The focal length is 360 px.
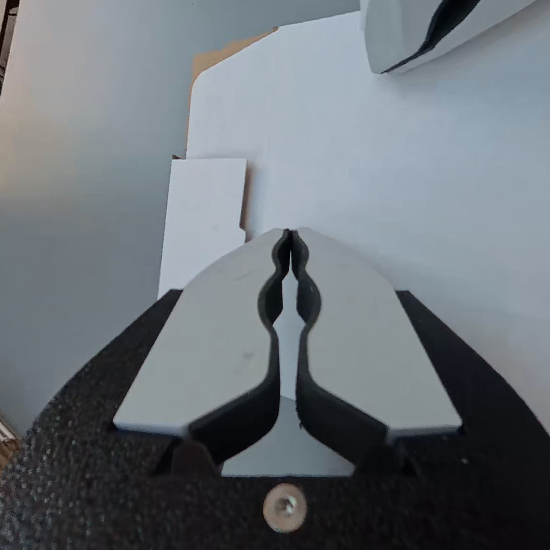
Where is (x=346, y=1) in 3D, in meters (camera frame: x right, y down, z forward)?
(0.029, -0.109, 0.138)

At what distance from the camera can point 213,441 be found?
0.068m

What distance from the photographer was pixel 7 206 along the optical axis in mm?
271

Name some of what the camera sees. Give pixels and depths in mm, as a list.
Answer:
- grey table (115, 66): 209 mm
- flat white cardboard box blank (462, 204): 119 mm

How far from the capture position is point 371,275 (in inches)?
3.91

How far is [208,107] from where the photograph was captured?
0.572 ft

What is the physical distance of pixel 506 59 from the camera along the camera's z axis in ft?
0.363

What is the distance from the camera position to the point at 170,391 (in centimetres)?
7.1

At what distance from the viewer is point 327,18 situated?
0.464ft

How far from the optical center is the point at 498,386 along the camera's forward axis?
0.227ft

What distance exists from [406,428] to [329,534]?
23mm

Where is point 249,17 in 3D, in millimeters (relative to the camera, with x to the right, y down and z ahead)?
(-11, -119, 161)
